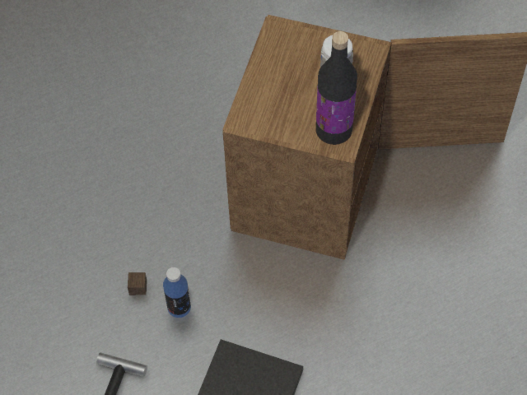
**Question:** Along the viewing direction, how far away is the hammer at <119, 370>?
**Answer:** about 257 cm

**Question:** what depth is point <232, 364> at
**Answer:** about 257 cm

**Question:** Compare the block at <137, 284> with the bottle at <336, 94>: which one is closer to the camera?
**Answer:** the bottle

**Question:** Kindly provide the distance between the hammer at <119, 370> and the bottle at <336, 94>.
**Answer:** about 81 cm

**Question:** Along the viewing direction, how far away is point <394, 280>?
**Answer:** about 271 cm

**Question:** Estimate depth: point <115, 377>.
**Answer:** about 256 cm

